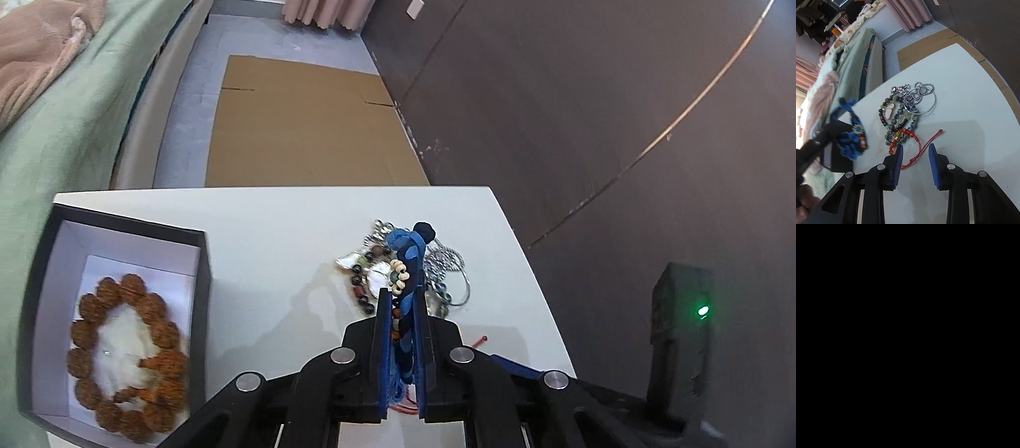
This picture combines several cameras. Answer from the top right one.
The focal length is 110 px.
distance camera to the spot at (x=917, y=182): 12.9 cm.
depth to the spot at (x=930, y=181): 12.1 cm.
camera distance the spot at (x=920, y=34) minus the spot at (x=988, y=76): 97.3 cm.
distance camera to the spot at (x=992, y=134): 10.0 cm.
